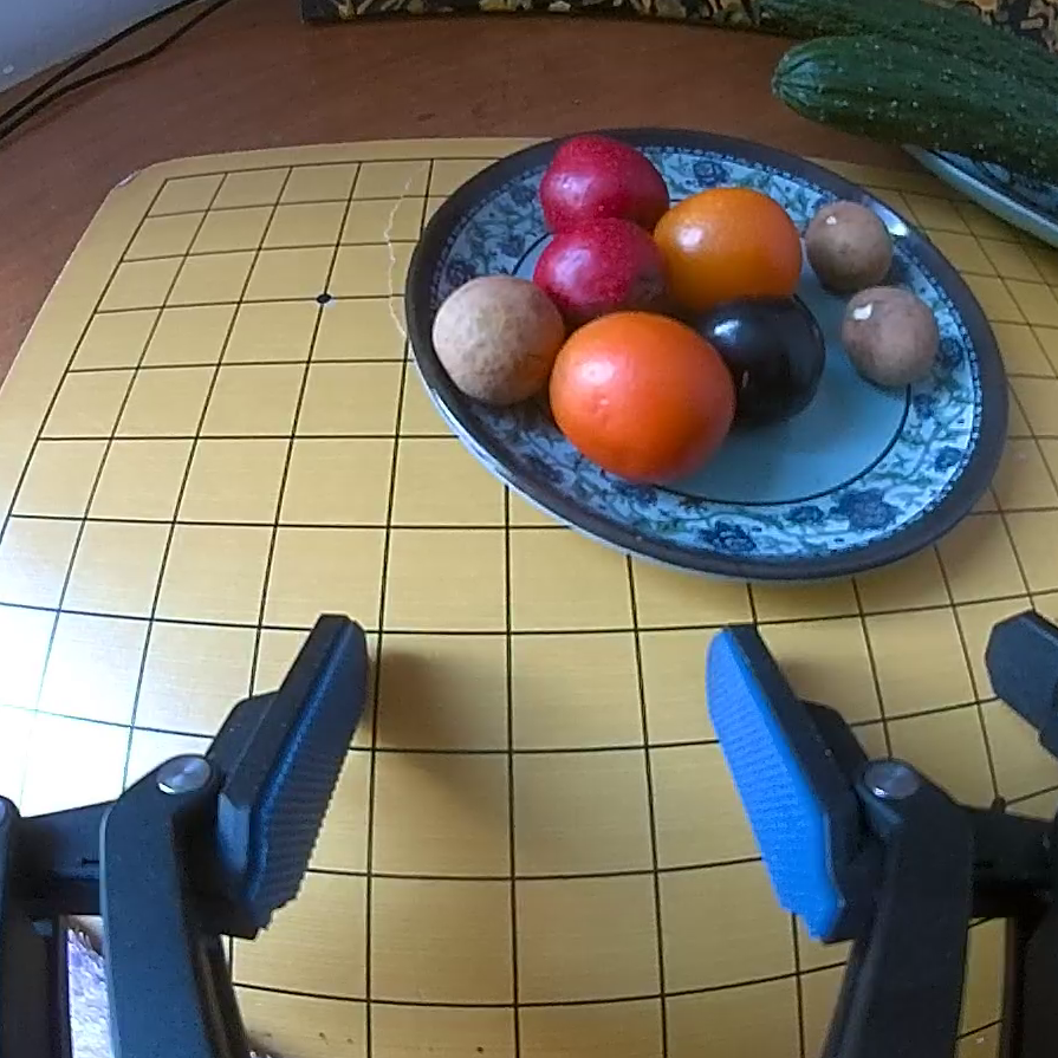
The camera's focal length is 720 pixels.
For my lab report, what is the width of the tan round fruit located at <500, 331>? Measure in m.
=> 0.024 meters
From the camera's point of view, which is nearer: the tan round fruit located at <500, 331> or the red apple located at <598, 176>?
=> the tan round fruit
